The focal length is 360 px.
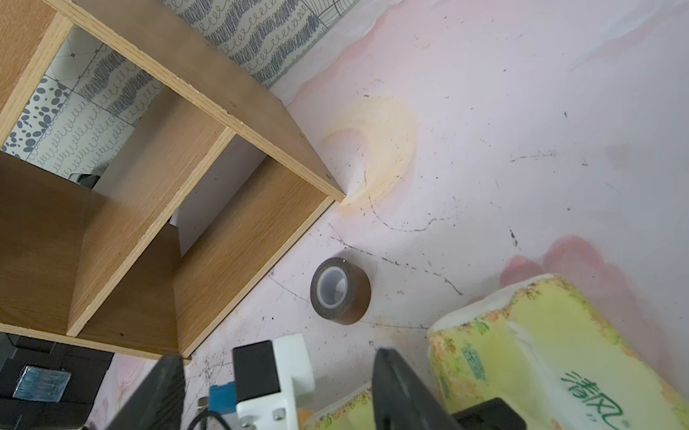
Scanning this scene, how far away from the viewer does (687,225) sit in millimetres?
265

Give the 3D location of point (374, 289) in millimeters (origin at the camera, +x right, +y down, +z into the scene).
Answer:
(25, 65, 373)

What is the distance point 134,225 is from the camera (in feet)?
1.192

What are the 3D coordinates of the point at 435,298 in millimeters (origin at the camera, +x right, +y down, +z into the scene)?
(73, 63, 337)

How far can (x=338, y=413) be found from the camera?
29.7 centimetres

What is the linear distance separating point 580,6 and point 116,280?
0.516 metres

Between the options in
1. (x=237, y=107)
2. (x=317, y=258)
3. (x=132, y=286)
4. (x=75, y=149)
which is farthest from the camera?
(x=75, y=149)

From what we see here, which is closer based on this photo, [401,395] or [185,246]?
[401,395]

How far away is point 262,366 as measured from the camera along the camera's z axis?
0.669 feet

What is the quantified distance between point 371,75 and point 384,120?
0.268 feet

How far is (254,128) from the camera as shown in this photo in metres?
0.330

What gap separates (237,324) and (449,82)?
37.6 cm

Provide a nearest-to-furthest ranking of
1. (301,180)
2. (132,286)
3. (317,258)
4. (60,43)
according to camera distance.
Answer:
(60,43) < (317,258) < (301,180) < (132,286)

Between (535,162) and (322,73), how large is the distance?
0.339 m

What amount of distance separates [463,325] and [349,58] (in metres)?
0.402

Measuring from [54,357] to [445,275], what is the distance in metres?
0.636

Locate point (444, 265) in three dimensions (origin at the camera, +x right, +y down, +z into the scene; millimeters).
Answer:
(82, 38, 342)

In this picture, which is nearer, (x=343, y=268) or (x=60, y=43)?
(x=60, y=43)

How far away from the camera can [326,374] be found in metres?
0.371

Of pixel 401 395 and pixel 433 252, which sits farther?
pixel 433 252

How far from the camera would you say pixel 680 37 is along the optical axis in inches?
11.78

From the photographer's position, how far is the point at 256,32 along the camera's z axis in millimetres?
591

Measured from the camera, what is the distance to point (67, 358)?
571mm
